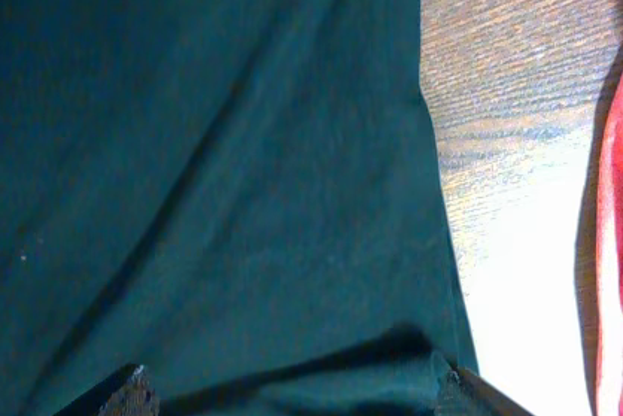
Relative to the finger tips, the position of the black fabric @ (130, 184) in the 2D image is higher.
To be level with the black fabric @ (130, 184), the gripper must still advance 21.4 cm.
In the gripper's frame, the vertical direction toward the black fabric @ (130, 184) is down.
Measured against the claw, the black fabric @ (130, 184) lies left.
